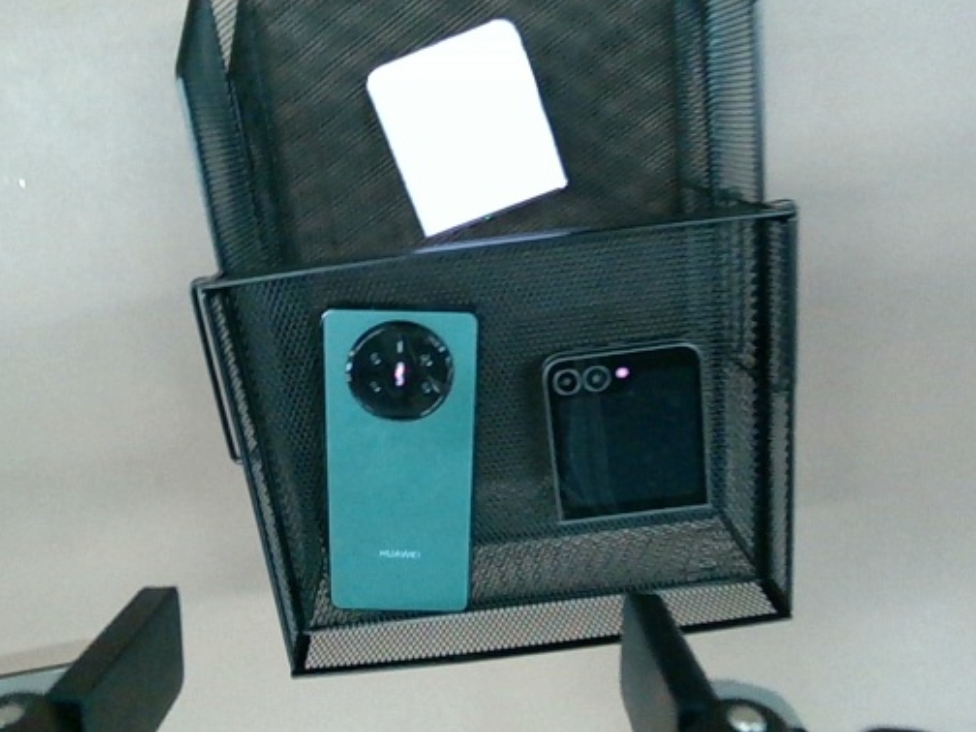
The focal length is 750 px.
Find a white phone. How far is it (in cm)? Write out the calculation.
Pixel: (469, 126)
Edges: (436, 43), (499, 209)
Size in pixels = √((499 − 436)² + (209 − 43)²) = 178 px
True size ≈ 8.3 cm
Depth = focal length × true size ÷ size in pixels = 750 × 8.3 ÷ 178 = 35.0 cm
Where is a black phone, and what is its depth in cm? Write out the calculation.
Pixel: (628, 434)
Edges: (553, 438), (703, 423)
Size in pixels = √((703 − 553)² + (438 − 423)²) = 151 px
True size ≈ 7.0 cm
Depth = focal length × true size ÷ size in pixels = 750 × 7.0 ÷ 151 = 34.8 cm
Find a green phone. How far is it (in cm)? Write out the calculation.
Pixel: (397, 483)
Edges: (326, 460), (473, 460)
Size in pixels = 473 − 326 = 147 px
True size ≈ 6.8 cm
Depth = focal length × true size ÷ size in pixels = 750 × 6.8 ÷ 147 = 34.7 cm
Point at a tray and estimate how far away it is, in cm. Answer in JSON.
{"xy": [492, 634], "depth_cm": 36.8}
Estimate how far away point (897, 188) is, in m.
0.45
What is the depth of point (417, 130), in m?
0.36
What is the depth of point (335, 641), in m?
0.38
